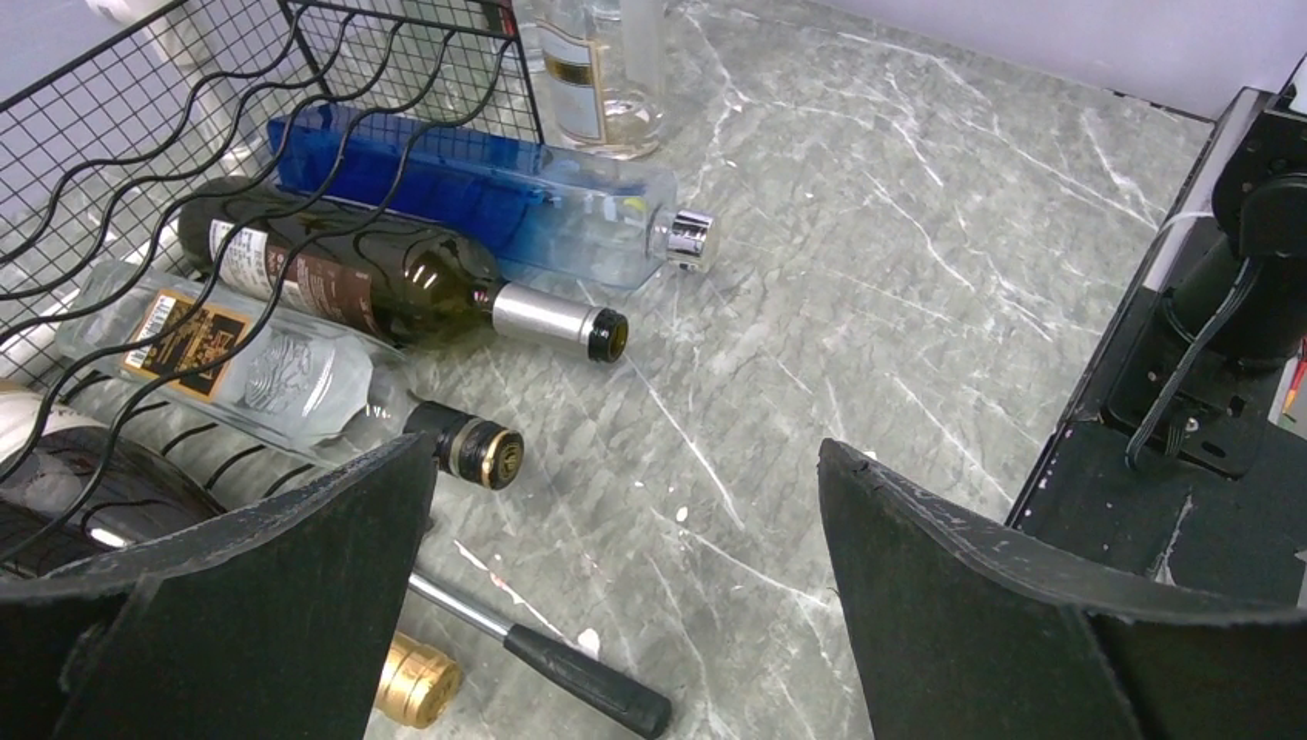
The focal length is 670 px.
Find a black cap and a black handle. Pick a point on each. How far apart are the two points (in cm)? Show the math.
Black cap: pixel (611, 327), depth ≈ 34.0 cm
Black handle: pixel (592, 682), depth ≈ 29.2 cm
Offset across the image ≈ 15.9 cm
Depth offset = 34.0 − 29.2 = 4.8 cm
Distance = √(offset across the image² + depth offset²) = √(15.9² + 4.8²) = 16.6 cm
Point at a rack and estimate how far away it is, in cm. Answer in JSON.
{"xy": [137, 122], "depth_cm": 44.4}
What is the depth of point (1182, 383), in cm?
35.9
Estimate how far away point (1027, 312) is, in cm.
41.5
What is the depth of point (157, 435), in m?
0.390
